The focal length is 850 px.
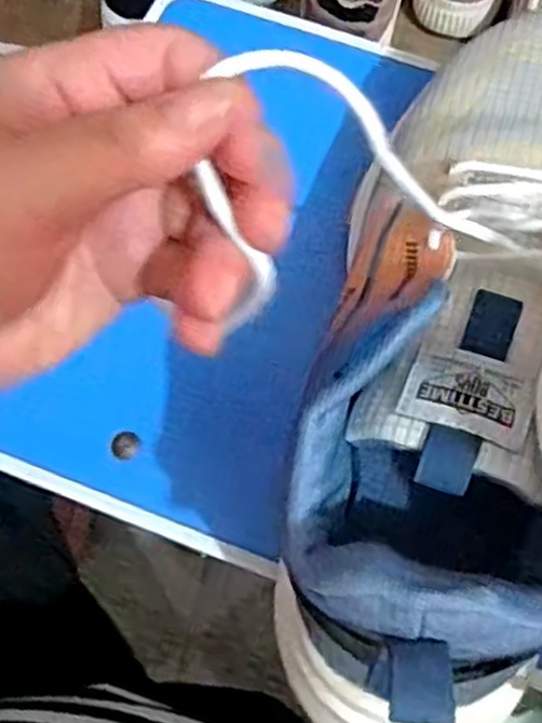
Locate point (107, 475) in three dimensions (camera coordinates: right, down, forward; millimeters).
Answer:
(-63, 43, 340)

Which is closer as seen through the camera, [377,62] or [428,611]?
[428,611]

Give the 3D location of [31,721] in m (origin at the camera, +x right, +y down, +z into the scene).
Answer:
(-0.081, 0.122, 0.312)

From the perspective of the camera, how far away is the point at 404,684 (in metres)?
0.203

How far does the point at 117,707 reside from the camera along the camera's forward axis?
33.1 centimetres

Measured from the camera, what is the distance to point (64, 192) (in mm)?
189

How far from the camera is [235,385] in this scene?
34.3 cm

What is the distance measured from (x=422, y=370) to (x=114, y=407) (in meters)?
0.135

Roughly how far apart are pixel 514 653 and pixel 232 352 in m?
0.162

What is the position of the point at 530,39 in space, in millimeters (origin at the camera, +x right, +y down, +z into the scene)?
(101, -125, 313)

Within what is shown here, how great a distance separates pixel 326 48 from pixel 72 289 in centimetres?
21.9

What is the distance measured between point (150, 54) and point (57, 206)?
0.141 ft

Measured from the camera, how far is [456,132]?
309 millimetres

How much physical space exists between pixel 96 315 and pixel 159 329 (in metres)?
0.108

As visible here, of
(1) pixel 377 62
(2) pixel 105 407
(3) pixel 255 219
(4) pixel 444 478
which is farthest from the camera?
(1) pixel 377 62

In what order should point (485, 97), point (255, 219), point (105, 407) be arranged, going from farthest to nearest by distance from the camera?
point (105, 407) → point (485, 97) → point (255, 219)

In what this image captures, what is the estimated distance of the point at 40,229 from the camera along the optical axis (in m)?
0.192

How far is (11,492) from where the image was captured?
433 millimetres

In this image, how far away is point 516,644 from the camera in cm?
22.8

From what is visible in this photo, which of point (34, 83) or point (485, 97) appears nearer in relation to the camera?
point (34, 83)

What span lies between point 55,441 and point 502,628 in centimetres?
19.0

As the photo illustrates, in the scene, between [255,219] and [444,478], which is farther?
[444,478]

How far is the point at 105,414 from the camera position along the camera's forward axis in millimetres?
344
